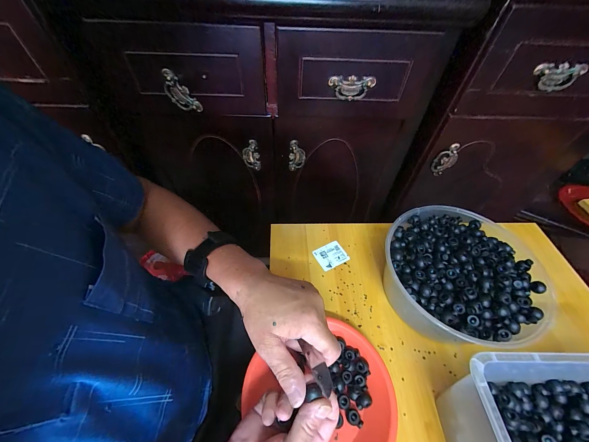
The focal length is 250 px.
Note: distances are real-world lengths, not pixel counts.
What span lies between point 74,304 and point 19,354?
0.134ft

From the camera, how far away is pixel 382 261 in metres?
0.479

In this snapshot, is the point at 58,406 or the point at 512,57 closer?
the point at 58,406

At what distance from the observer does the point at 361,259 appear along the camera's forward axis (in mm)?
484

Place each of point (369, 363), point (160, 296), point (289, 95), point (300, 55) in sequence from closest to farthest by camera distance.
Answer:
1. point (160, 296)
2. point (369, 363)
3. point (300, 55)
4. point (289, 95)

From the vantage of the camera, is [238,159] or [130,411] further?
[238,159]

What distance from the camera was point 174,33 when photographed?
402mm

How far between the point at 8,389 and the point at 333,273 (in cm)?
39.8

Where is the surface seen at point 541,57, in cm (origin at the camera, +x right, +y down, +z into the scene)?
(40.4, -26.7, 40.3)

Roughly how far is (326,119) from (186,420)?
1.851 feet

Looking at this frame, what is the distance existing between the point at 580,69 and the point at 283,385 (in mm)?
660

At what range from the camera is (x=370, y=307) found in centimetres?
42.3

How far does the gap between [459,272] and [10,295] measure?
48.3 centimetres

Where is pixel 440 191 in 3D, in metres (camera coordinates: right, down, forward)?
(0.378, -0.075, 0.640)

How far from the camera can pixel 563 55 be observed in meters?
0.398

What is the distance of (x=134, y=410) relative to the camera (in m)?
0.240

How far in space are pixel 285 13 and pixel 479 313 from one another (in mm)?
526

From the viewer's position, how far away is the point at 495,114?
1.574 feet

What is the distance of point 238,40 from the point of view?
16.98 inches

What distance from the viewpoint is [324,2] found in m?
0.368

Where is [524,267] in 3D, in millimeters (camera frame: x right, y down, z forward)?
(349, 70, 375)

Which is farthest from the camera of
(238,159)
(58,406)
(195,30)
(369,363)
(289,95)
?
(238,159)

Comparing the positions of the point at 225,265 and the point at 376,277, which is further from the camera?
the point at 376,277
